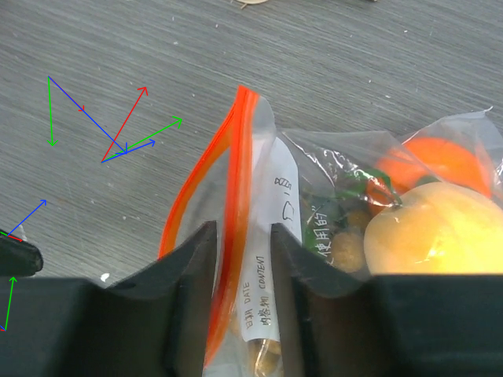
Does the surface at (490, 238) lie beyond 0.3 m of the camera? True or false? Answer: false
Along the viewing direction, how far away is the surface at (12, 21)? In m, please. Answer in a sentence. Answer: Along the camera's viewing axis, the surface at (12, 21) is 0.300 m out.
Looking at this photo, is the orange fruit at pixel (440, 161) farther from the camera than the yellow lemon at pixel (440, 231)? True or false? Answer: true
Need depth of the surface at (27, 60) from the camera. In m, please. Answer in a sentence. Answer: From the viewpoint of this photo, the surface at (27, 60) is 0.298 m away.
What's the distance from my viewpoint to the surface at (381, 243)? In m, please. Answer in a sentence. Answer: The surface at (381, 243) lies at roughly 0.173 m from the camera.
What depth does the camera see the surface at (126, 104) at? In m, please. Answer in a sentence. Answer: Relative to the camera, the surface at (126, 104) sits at a depth of 0.291 m.
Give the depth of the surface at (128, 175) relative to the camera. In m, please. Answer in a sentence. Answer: The camera is separated from the surface at (128, 175) by 0.287 m.
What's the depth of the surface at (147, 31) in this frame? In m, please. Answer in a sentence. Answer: The camera depth at the surface at (147, 31) is 0.294 m.
